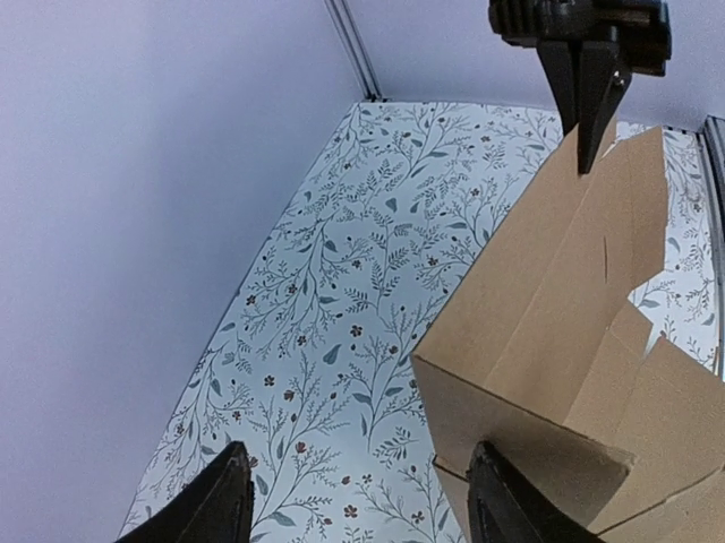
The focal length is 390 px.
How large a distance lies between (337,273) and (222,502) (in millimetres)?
508

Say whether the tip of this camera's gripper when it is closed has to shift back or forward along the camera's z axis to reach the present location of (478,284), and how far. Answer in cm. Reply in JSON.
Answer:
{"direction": "forward", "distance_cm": 3.5}

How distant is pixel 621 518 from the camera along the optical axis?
0.27 metres

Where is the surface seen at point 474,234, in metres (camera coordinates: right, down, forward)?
(0.164, -0.044, 0.535)

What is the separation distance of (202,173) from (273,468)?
1.377ft

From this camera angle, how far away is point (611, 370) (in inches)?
13.54

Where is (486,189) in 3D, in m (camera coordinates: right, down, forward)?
(0.197, -0.118, 0.570)

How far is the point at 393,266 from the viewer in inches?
21.74

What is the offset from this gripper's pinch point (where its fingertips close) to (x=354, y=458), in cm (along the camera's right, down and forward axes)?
(-0.7, 17.9, 33.1)

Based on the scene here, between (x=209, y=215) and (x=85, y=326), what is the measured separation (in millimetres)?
243

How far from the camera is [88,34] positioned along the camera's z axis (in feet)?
1.03

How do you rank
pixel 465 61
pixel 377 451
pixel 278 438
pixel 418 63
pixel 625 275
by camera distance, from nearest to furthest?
1. pixel 625 275
2. pixel 377 451
3. pixel 278 438
4. pixel 465 61
5. pixel 418 63

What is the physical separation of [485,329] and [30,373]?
48.9 centimetres

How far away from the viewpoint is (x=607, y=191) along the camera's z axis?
0.828ft

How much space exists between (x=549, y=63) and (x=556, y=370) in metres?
0.20

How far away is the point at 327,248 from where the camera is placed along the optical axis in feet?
2.00

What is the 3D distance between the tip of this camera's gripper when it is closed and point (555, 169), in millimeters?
162

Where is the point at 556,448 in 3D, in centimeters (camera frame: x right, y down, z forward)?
(4.8, 4.5, 7.9)

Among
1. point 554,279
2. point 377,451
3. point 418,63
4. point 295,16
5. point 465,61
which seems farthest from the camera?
point 418,63

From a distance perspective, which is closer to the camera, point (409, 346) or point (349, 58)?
point (409, 346)

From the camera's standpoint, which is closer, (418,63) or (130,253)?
(130,253)

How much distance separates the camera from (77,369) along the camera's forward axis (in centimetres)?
39.0

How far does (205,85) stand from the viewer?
1.589 feet

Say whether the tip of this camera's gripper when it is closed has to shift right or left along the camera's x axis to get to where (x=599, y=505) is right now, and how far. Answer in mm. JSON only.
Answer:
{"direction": "right", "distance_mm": 65}

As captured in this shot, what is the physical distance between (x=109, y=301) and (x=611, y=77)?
0.55 m

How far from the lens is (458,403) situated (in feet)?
0.33

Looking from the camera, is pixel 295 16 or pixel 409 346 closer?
pixel 409 346
